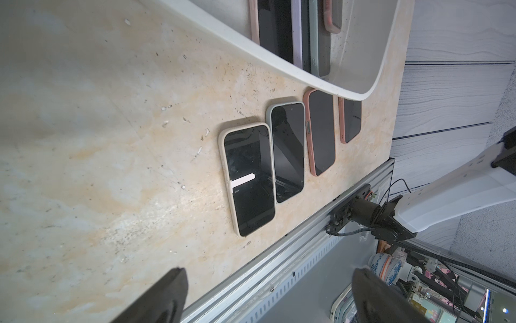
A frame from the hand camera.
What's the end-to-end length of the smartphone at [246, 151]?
around 14.6 cm
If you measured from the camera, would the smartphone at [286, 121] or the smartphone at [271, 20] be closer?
the smartphone at [271, 20]
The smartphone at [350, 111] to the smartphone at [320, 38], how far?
around 18.6 cm
